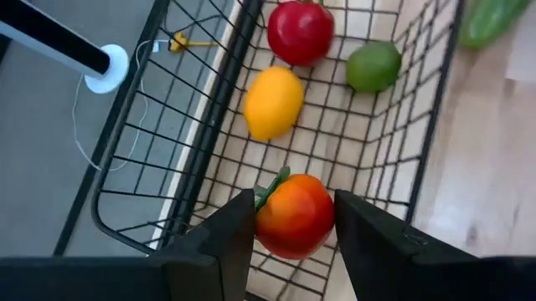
Input: how wide would u say the small red-orange tomato is
a: 1.3 cm
b: 6.2 cm
c: 2.8 cm
d: 13.5 cm
Output: c
Input: What distance separates the small red-orange tomato from the camera?
a: 20.8 cm
b: 10.1 cm
Output: b
Input: Tell me the width of the yellow-orange fruit in the real world.
a: 9.2 cm
b: 5.9 cm
Output: b
Input: Say the depth of the yellow-orange fruit.
a: 25.9 cm
b: 53.2 cm
c: 6.1 cm
d: 12.6 cm
Output: a
